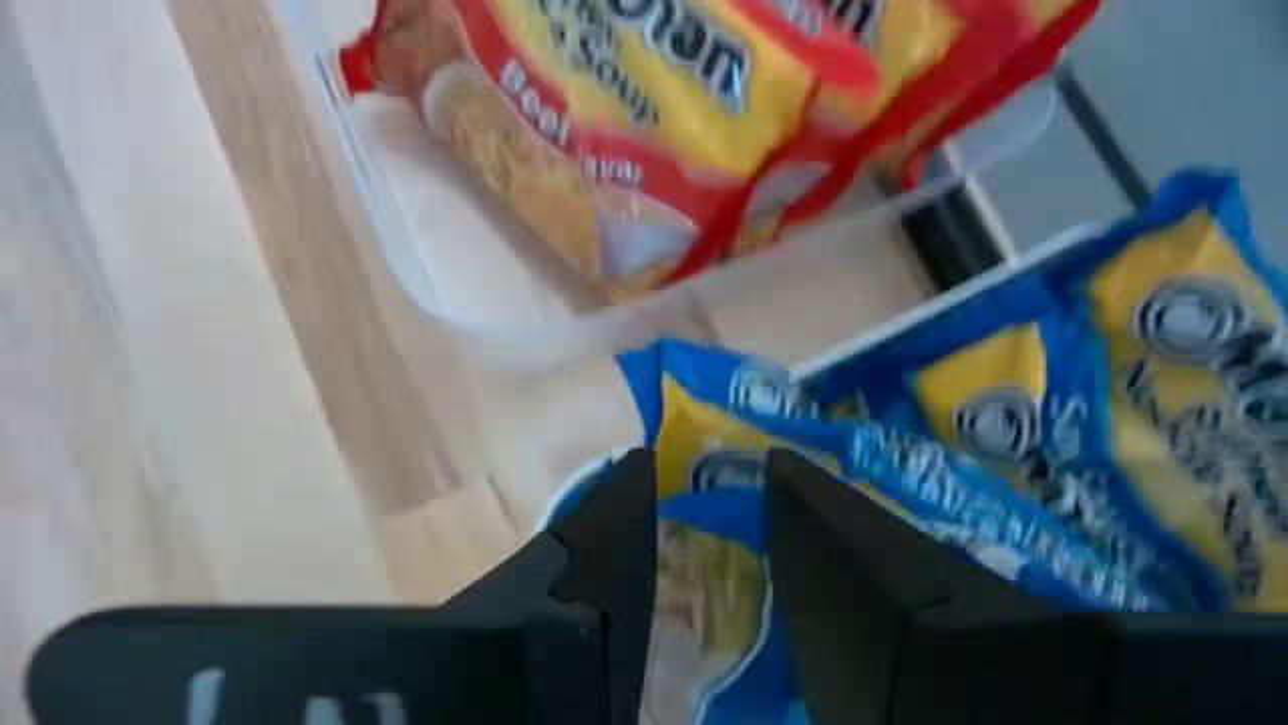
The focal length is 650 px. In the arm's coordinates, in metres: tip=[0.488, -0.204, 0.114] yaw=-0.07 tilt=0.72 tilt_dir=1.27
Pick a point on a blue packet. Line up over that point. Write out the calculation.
Blue packet: pixel (705, 454)
Going straight down, the gripper lands at: (674, 497)
Offset right in the picture: about 0.005 m
Offset up in the picture: about 0.008 m
Picture right, in the arm's axes = (cos(yaw), sin(yaw)) = (cos(-0.07), sin(-0.07)) = (0.998, -0.070)
Picture up, in the arm's axes = (-sin(yaw), cos(yaw)) = (0.070, 0.998)
Move = offset right * picture right + offset up * picture up = 0.005 * (0.998, -0.070) + 0.008 * (0.070, 0.998) = (0.006, 0.008) m
New position = tip + move = (0.488, -0.204) + (0.006, 0.008) = (0.494, -0.196) m
Length of the move = sqrt(0.006^2 + 0.008^2) = 0.010 m
Lined up before the move (within 0.02 m)? 0.010 < 0.02, so yes
